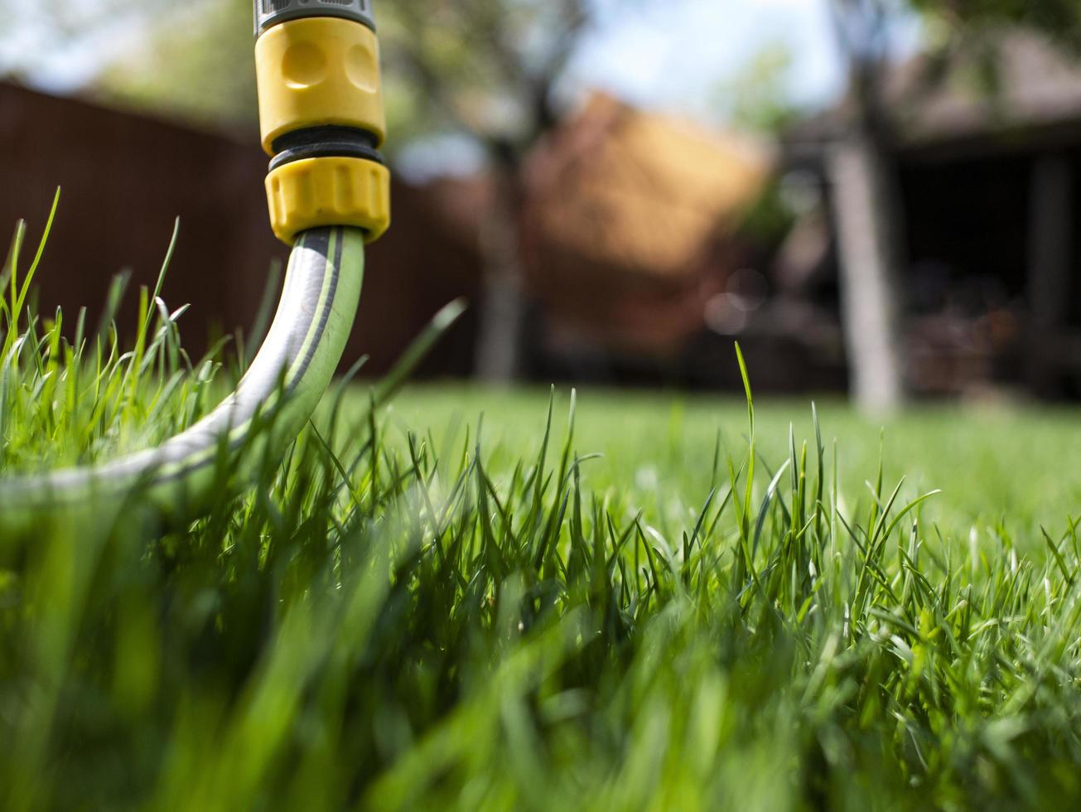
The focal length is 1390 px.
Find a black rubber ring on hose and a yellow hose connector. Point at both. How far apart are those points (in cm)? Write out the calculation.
Black rubber ring on hose: pixel (325, 145), depth ≈ 38.1 cm
Yellow hose connector: pixel (322, 127), depth ≈ 38.3 cm
Difference in the image plane ≈ 0.5 cm
Depth difference = 38.3 − 38.1 = 0.2 cm
Total distance = √(difference in the image plane² + depth difference²) = √(0.5² + 0.2²) = 0.5 cm
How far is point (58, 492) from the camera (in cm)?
35.1
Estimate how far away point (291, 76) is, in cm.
38.3
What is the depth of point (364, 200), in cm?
38.4
